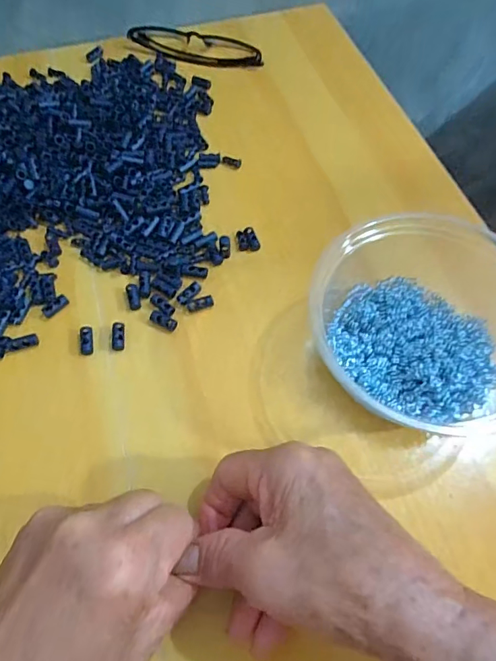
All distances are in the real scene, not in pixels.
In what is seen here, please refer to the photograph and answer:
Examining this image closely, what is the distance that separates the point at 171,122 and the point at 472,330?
299 mm

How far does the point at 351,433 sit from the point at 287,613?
0.12 m

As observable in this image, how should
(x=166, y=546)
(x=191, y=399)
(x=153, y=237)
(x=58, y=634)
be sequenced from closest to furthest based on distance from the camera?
1. (x=58, y=634)
2. (x=166, y=546)
3. (x=191, y=399)
4. (x=153, y=237)

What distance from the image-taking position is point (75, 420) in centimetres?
27.7

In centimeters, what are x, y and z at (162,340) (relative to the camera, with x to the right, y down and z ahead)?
(-5.7, 0.7, 30.1)

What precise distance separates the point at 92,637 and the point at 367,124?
1.351 ft

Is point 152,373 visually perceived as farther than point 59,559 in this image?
Yes

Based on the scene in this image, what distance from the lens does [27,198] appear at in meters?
0.34

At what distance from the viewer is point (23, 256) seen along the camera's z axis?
1.073 ft

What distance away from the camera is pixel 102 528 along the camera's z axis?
170 mm

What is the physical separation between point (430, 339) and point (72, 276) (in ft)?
0.81

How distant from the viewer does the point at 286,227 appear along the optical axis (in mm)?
350

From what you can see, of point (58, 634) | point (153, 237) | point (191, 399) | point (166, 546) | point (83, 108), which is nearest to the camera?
point (58, 634)

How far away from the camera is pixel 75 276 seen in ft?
1.06

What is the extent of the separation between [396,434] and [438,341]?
0.06 m

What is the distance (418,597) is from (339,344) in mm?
146

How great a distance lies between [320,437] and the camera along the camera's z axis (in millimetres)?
273

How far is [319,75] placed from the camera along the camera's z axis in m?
0.44

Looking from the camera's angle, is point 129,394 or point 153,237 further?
point 153,237

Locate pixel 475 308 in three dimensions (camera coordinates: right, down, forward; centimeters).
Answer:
(16.4, -1.6, 32.6)

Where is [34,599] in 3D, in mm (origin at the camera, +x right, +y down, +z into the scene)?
(-74, 94, 157)

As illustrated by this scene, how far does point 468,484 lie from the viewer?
259 millimetres

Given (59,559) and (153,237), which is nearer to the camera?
(59,559)
